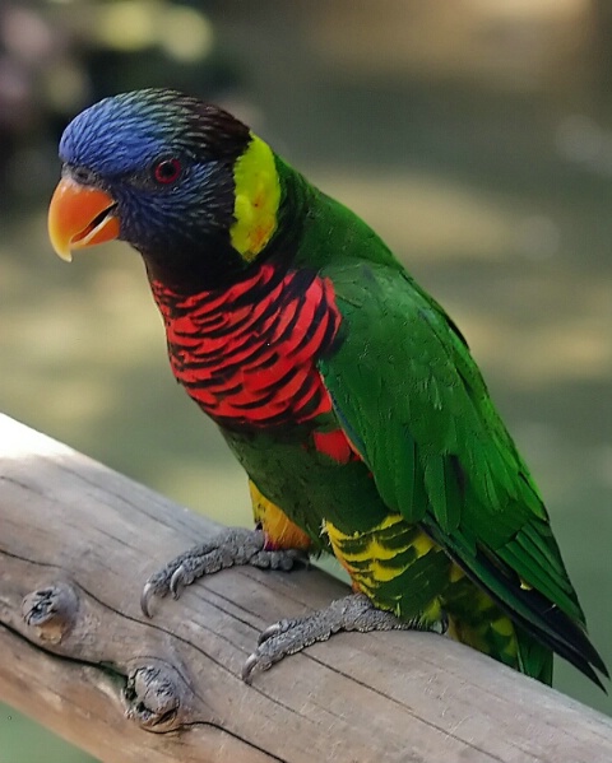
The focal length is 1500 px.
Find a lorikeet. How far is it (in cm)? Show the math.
Location: (320, 390)
Opposite edges: (106, 99), (545, 680)
Size in pixels = √((545 - 106)² + (680 - 99)²) = 728 px
Real size ≈ 19.0 cm
Depth = focal length · real size / size in pixels = 1500 · 19.0 / 728 = 39.1 cm
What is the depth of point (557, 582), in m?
0.42
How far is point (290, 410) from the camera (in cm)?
38.7
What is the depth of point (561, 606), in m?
0.42
